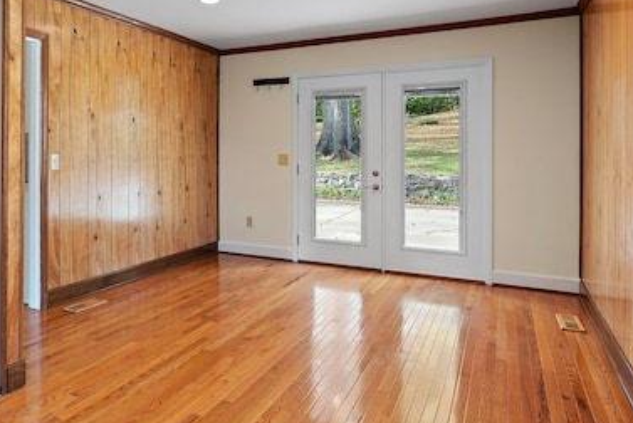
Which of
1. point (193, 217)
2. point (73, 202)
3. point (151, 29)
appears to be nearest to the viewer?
point (73, 202)

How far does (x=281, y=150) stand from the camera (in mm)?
5935

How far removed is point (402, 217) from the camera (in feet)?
18.0

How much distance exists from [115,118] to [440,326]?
10.5 ft

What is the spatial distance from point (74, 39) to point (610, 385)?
428 cm

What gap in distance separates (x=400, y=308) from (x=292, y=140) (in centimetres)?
235

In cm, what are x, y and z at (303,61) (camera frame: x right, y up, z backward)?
(-16, 166, -574)

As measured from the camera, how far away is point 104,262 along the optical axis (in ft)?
14.8

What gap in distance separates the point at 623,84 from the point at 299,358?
2.33m

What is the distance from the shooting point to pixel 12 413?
230 centimetres

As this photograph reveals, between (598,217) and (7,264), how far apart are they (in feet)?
12.4

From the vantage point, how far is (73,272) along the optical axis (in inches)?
163

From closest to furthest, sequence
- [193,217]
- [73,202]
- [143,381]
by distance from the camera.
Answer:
[143,381] < [73,202] < [193,217]

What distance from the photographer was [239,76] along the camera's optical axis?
19.9 feet

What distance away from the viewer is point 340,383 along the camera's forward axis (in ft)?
9.45

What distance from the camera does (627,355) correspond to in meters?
3.05

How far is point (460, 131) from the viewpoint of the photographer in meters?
5.22

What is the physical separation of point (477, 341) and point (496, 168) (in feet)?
6.59

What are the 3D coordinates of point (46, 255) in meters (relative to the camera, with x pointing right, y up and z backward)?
(-2.12, -0.35, -3.87)

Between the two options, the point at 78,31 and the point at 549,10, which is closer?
the point at 78,31

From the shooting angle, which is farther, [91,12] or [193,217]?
[193,217]

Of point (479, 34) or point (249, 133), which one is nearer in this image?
point (479, 34)

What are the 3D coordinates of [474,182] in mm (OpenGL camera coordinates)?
(1431, 288, -5205)
